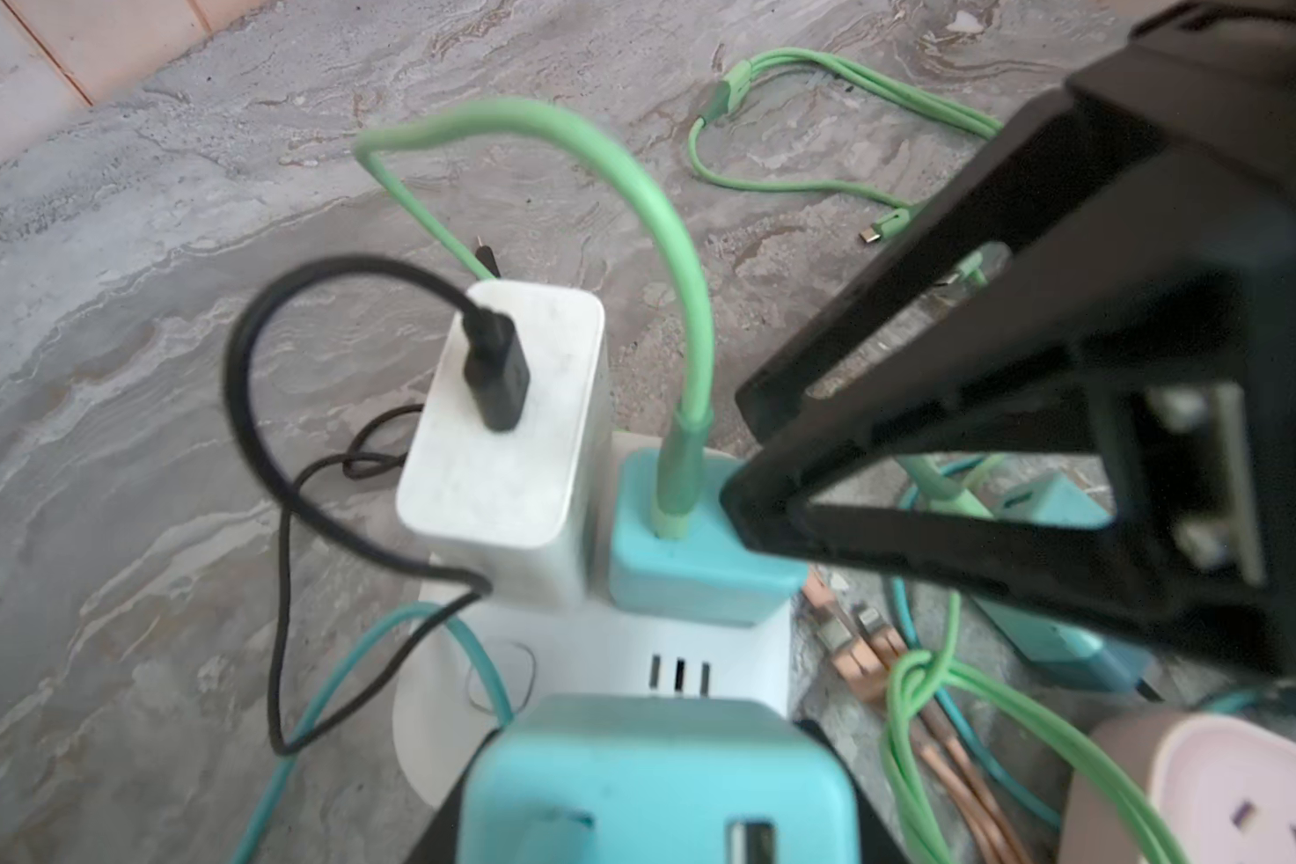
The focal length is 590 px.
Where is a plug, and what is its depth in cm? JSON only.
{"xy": [499, 375], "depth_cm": 10.3}
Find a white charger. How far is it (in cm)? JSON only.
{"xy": [493, 493], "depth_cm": 10.8}
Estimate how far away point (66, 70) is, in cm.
28.9
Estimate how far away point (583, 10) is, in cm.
32.3
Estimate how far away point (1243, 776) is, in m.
0.14
